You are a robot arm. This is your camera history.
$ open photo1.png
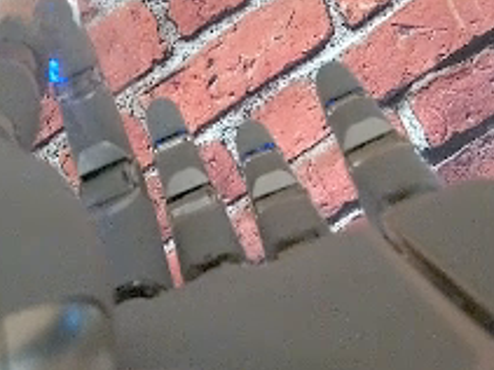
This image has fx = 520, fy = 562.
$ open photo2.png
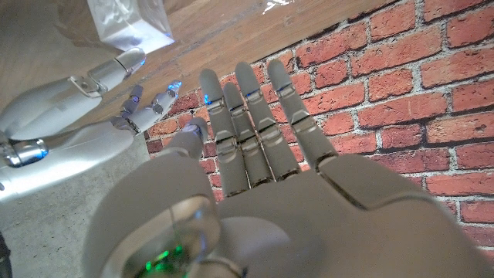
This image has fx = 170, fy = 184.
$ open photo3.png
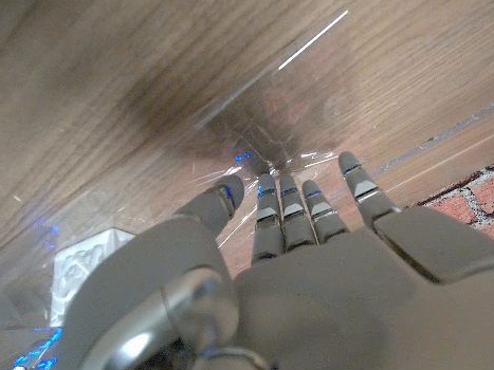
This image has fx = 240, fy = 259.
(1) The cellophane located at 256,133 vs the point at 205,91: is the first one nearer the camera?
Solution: No.
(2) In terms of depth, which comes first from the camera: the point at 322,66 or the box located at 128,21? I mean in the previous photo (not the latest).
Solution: The box located at 128,21.
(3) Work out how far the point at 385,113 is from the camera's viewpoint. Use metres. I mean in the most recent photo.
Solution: 0.175 meters.
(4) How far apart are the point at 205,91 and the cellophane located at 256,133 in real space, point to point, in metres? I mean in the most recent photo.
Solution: 0.044 meters.
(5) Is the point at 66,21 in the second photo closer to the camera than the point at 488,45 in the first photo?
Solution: Yes.
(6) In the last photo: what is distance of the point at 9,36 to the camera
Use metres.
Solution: 0.086 meters.
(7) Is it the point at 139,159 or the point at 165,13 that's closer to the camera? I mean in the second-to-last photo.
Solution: The point at 165,13.
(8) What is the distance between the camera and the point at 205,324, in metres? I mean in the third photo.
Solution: 0.051 meters.
